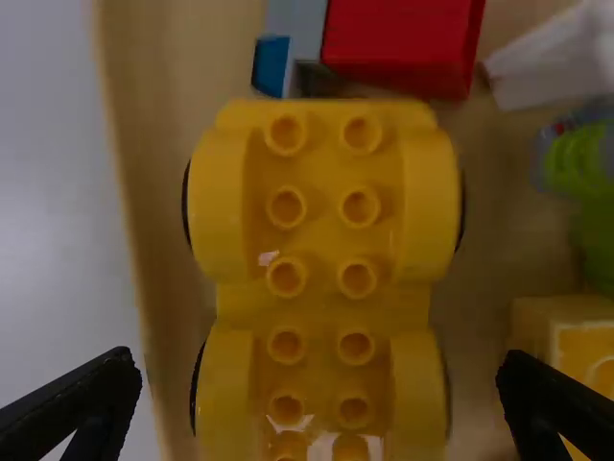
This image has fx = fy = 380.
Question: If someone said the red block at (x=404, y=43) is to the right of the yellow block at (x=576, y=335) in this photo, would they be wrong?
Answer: yes

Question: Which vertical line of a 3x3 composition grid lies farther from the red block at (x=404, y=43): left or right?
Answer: left

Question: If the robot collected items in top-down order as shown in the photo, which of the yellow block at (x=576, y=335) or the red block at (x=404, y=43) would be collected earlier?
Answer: the red block

